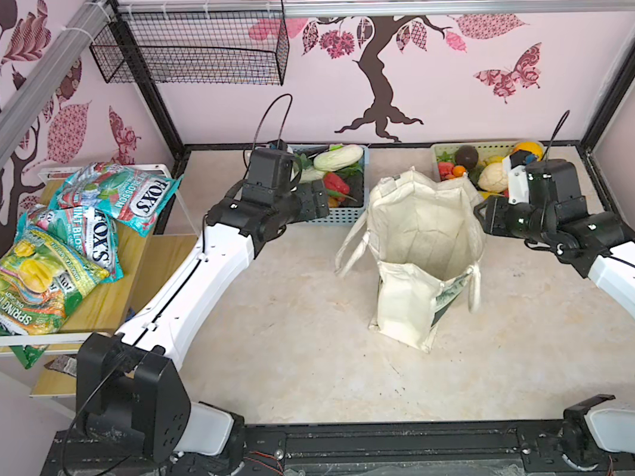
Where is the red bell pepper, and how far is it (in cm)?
(331, 180), 106.3 cm
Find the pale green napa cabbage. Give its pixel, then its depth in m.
(335, 158), 1.071 m
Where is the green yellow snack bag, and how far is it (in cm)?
(42, 275), 55.0 cm
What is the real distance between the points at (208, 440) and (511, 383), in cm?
55.2
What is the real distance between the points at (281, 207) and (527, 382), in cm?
58.8
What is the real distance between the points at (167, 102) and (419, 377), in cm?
92.0
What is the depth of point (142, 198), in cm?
64.4
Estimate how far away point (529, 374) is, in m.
0.849
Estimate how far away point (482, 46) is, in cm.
105.1
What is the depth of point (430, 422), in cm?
79.2
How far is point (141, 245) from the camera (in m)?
0.642
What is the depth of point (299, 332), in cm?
90.2
